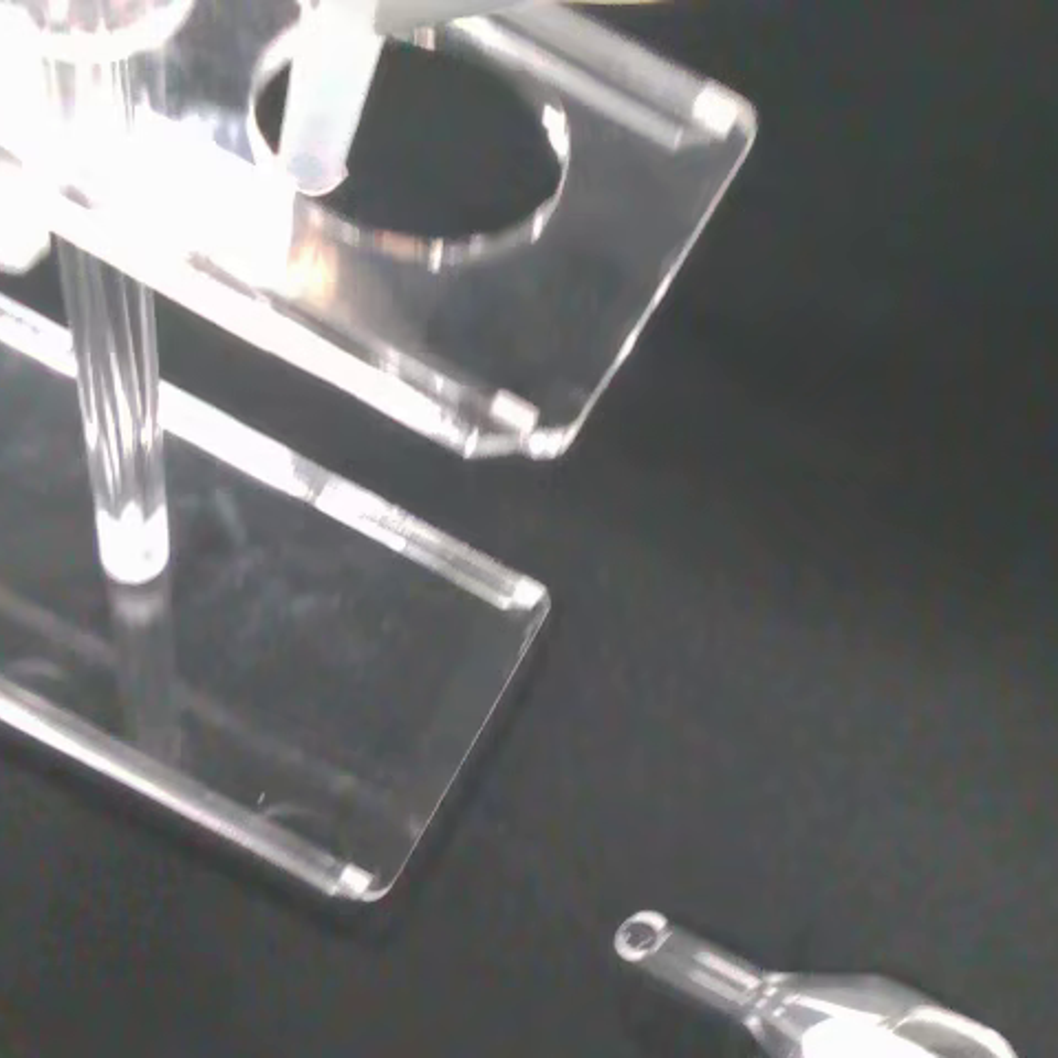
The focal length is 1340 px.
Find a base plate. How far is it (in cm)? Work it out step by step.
Location: (298, 693)
Opposite edges: (53, 748), (229, 417)
Apparent size = sqrt((229 - 53)**2 + (748 - 417)**2) = 375 px
Actual size ~ 10.0 cm
Depth = focal length * actual size / apparent size = 1340 * 10.0 / 375 = 35.7 cm
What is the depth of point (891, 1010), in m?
0.33
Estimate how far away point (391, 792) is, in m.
0.33
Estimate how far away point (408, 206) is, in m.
0.43
